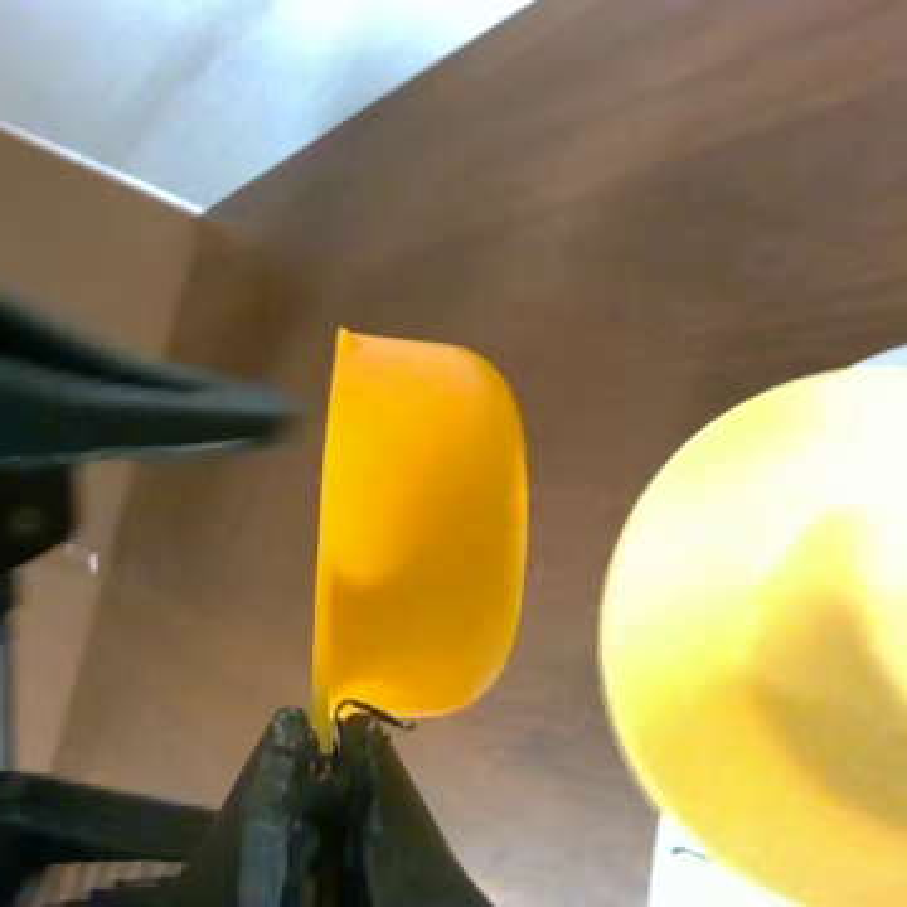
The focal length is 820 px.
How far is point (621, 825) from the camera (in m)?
0.300
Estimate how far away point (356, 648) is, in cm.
10.0
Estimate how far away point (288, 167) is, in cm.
76.5
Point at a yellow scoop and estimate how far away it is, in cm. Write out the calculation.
Position in the image: (424, 479)
Endpoints: (321, 538), (525, 549)
Size in the image = sqrt((525 - 321)^2 + (549 - 538)^2) = 204 px
True size ≈ 2.6 cm
Distance from the camera = focal length * true size / size in the image = 820 * 2.6 / 204 = 10.5 cm
